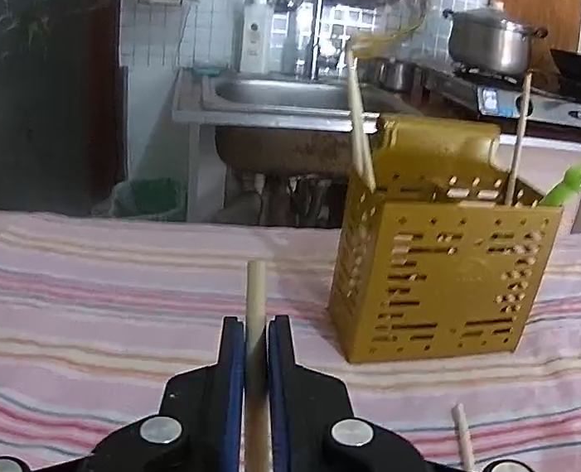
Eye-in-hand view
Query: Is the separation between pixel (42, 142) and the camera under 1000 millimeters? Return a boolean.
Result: False
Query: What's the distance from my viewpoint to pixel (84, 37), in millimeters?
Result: 1424 millimeters
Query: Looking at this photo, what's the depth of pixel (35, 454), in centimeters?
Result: 24.8 centimeters
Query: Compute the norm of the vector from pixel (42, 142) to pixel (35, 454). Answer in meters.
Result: 1.543 meters
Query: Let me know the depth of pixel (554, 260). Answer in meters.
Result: 0.533 meters
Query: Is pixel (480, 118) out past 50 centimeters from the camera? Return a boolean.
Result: True
